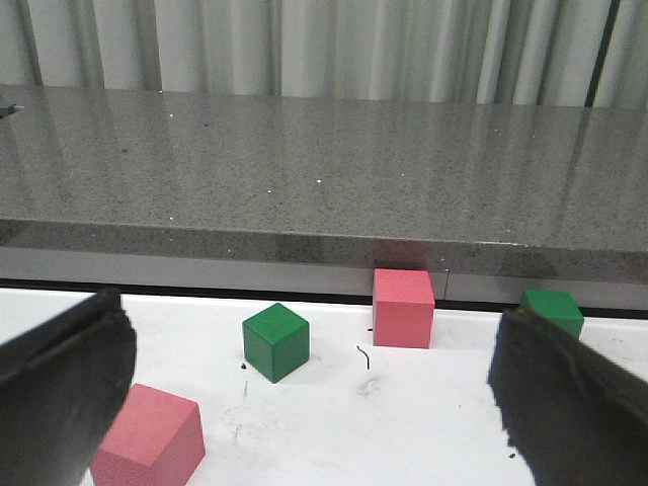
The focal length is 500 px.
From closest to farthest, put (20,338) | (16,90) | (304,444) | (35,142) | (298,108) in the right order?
(20,338) < (304,444) < (35,142) < (298,108) < (16,90)

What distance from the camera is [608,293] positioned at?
1.865 ft

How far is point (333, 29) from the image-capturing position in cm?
109.0

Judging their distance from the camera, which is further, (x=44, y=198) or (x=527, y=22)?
(x=527, y=22)

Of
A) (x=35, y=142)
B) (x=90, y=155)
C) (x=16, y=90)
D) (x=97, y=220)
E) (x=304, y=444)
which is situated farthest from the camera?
(x=16, y=90)

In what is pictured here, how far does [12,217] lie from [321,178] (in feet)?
1.243

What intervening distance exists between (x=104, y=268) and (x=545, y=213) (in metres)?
0.539

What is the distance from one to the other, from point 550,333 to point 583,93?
1.161 metres

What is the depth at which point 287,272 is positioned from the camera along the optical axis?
0.587m

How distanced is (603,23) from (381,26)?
1.482ft

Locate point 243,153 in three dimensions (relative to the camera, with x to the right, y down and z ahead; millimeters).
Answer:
(-128, -106, 782)

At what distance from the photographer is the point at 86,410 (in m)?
0.081

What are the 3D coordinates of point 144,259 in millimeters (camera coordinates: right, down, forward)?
(-214, 46, 592)

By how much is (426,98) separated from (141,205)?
726mm

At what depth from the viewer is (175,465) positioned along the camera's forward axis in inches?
14.52

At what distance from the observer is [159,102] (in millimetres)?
1054

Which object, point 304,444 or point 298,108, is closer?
point 304,444

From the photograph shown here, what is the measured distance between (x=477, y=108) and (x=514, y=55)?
154 millimetres

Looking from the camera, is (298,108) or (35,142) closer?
(35,142)

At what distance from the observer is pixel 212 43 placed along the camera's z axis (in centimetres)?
111.7

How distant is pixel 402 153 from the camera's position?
0.795m

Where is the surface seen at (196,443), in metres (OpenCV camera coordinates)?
(-0.101, 0.176, 0.395)

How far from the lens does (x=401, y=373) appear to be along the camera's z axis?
19.56 inches
